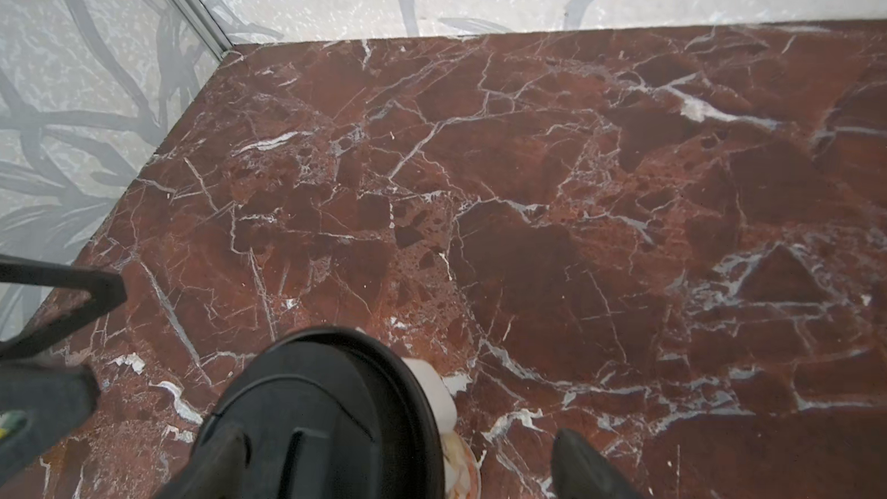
(1) Does the black lid appear on the right-hand side relative to the gripper? Write 1 for yes and 0 for no.
Solution: 0
(2) how far away is the black lid from the camera in this shot
Solution: The black lid sits about 11.0 centimeters away.
(3) Is it an upward or downward move in the gripper's image to point at the black lid?
Solution: Down, as the camera sees it.
